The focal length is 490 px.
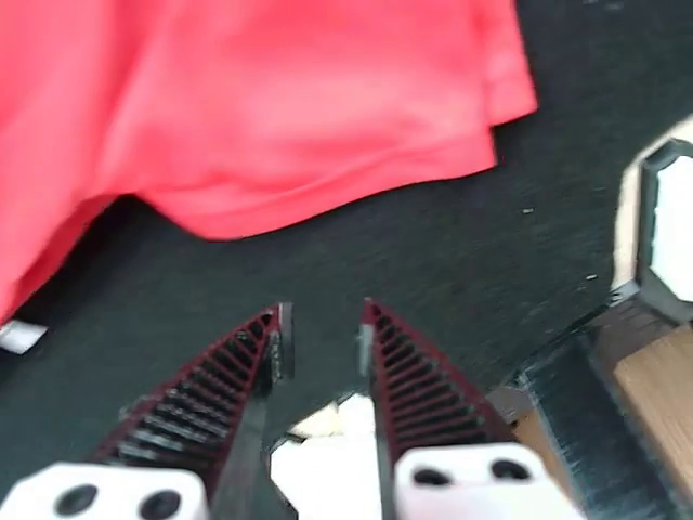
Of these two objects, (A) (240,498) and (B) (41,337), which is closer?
(A) (240,498)

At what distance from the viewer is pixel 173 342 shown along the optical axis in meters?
0.219

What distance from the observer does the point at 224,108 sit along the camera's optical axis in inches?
6.60

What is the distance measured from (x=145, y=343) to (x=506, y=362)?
0.521ft

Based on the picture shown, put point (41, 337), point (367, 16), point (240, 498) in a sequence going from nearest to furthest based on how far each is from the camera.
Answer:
point (240, 498)
point (367, 16)
point (41, 337)

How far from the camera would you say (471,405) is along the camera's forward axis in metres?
0.088

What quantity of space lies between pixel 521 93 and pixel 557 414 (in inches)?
5.78

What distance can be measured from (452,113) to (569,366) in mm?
125

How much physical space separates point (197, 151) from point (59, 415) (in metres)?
0.168

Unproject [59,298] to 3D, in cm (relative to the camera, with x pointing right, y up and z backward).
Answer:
(-11.8, -1.9, -21.2)

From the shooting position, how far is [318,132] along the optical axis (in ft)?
0.550

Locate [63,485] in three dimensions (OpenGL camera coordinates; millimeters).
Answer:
(-39, -34, -72)

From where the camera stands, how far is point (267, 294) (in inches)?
8.07

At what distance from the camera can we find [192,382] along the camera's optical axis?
0.100 metres

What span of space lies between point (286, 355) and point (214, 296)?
0.088 meters

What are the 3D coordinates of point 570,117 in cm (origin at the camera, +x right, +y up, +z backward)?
(8.1, 4.6, -16.9)

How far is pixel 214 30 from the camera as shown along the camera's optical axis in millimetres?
157

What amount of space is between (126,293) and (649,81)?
0.210m

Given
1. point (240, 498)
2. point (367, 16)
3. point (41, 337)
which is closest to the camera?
point (240, 498)

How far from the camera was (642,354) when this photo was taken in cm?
21.1

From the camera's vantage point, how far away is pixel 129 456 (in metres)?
0.082

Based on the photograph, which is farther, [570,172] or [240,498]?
[570,172]

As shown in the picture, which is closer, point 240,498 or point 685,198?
point 240,498
